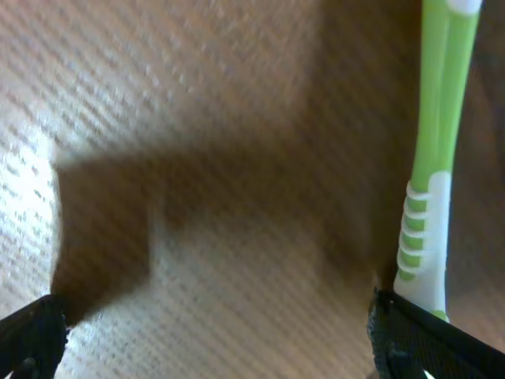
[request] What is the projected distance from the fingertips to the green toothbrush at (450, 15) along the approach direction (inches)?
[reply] 0.4 in
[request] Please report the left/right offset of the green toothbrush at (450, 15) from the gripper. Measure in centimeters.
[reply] Right: 5.2 cm
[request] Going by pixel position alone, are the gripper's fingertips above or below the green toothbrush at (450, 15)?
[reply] Below
